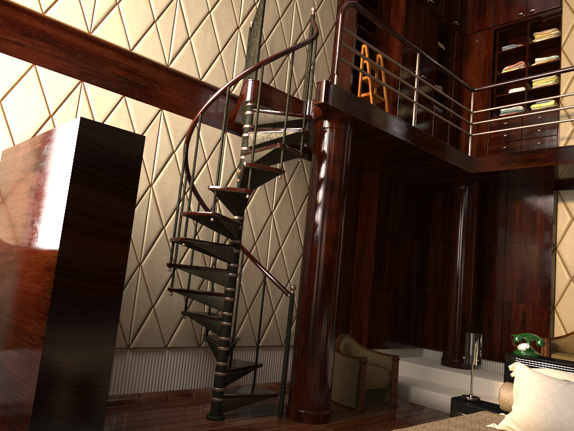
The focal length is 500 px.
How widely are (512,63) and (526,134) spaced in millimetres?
1111

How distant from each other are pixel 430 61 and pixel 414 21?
3.73 feet

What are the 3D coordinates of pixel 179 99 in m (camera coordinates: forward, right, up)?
(3.97, -0.86, 0.93)

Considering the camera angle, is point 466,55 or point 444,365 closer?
point 444,365

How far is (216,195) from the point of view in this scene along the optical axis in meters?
3.13

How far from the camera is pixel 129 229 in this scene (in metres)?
2.25

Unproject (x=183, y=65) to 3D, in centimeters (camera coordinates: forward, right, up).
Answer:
(388, -81, 117)

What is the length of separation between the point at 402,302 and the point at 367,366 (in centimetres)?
126

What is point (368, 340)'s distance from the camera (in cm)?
500

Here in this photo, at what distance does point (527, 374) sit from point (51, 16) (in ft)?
11.3

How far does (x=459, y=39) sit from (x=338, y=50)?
3123mm

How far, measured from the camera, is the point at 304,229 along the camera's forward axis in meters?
4.76

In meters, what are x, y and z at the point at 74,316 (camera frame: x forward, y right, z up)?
(2.07, -0.88, -0.42)

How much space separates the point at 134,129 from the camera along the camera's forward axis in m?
3.60

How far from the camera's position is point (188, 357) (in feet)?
12.7

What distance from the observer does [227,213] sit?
4.14 meters

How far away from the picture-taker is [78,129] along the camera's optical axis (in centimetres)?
211

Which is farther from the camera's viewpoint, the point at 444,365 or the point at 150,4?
the point at 444,365

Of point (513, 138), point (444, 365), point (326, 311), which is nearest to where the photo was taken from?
point (326, 311)

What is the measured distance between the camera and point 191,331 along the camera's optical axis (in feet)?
12.7

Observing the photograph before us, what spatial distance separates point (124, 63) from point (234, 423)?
266cm

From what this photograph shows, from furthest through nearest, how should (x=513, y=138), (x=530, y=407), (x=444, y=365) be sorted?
(x=513, y=138)
(x=444, y=365)
(x=530, y=407)

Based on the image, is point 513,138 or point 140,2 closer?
point 140,2
